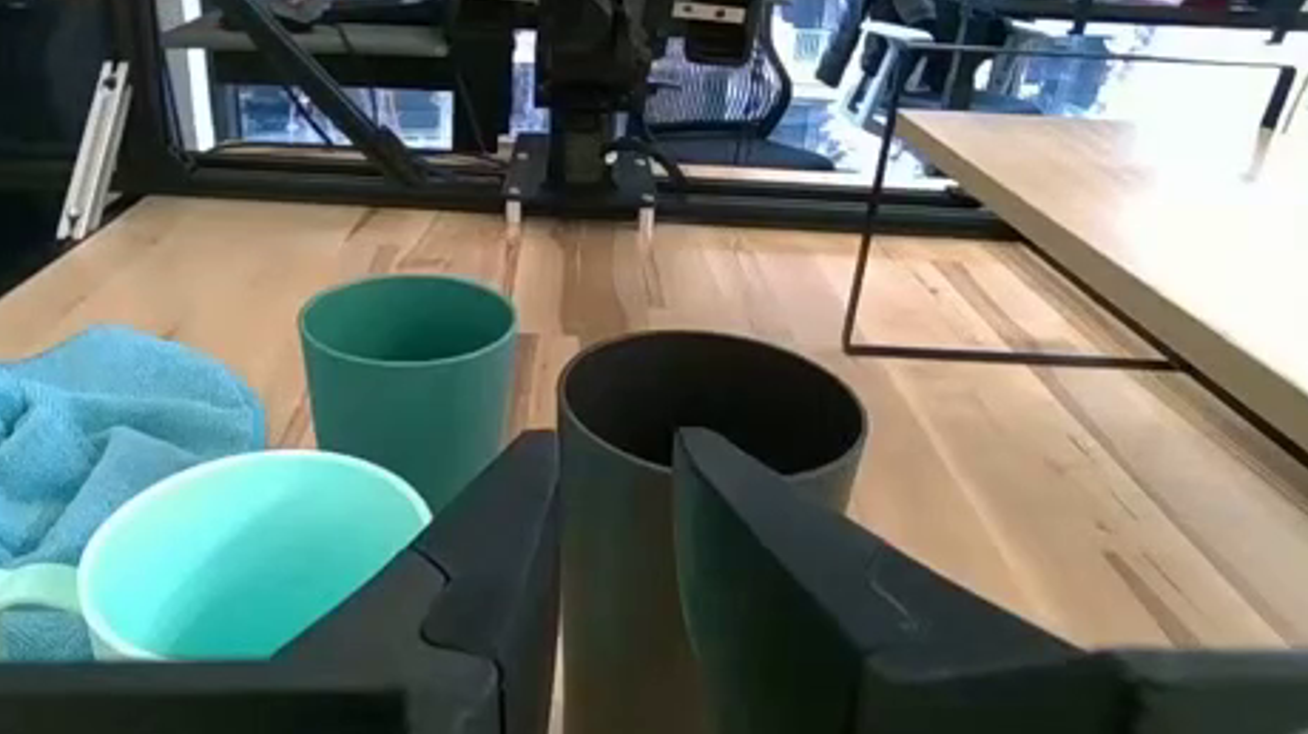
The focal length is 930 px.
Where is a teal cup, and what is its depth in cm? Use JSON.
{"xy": [402, 334], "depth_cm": 37.5}
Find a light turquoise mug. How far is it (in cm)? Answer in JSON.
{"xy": [240, 550], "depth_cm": 27.1}
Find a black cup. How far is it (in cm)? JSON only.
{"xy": [655, 382], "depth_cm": 26.6}
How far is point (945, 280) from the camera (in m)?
0.680
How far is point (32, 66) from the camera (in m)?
0.811
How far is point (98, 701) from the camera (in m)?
0.034
